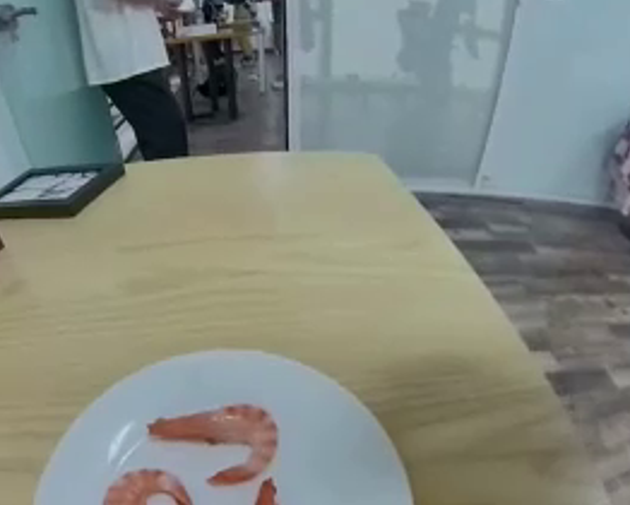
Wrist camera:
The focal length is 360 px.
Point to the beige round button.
Beige round button not found
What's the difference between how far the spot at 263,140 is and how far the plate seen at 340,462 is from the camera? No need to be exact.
284 centimetres
